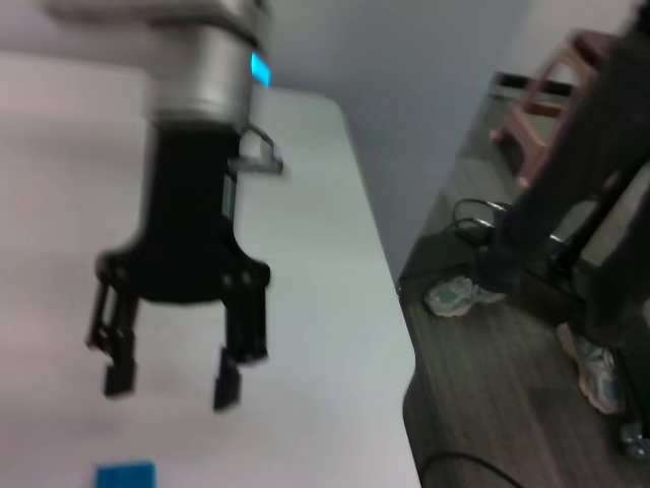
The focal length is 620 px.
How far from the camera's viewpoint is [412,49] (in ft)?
2.31

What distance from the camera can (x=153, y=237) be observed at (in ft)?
1.07

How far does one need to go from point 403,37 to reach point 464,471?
940mm

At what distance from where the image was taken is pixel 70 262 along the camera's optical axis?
45.1cm

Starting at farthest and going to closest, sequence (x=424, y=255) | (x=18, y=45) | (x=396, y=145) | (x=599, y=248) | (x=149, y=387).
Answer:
(x=599, y=248) → (x=424, y=255) → (x=396, y=145) → (x=18, y=45) → (x=149, y=387)

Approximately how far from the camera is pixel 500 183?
2159 mm

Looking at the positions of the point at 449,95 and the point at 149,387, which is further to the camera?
the point at 449,95

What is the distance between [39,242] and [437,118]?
497 millimetres

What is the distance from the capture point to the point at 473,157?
2.26m

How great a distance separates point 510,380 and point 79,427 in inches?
51.47

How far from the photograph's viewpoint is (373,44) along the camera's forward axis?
0.70m

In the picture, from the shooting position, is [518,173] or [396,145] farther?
[518,173]

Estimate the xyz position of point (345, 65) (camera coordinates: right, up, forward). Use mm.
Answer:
(31, 209, 711)

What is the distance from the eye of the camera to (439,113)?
0.77 metres

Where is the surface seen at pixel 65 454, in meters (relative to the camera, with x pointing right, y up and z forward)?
(-0.140, -0.115, 0.347)

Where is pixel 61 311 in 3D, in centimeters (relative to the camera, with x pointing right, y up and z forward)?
(-17.2, -4.3, 41.7)

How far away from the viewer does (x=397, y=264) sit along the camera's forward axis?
37.51 inches

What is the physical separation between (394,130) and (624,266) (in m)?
0.87

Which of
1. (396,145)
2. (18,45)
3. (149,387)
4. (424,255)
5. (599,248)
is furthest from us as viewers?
(599,248)

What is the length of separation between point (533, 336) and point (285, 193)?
4.101ft

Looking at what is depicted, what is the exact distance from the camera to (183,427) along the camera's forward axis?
37.6cm

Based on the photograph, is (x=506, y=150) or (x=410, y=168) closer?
(x=410, y=168)
